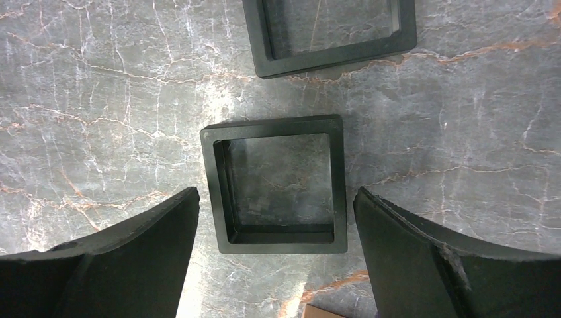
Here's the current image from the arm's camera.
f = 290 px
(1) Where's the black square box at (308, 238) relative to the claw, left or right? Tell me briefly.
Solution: Easy: right.
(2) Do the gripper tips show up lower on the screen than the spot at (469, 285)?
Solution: No.
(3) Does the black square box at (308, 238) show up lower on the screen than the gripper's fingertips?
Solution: Yes.
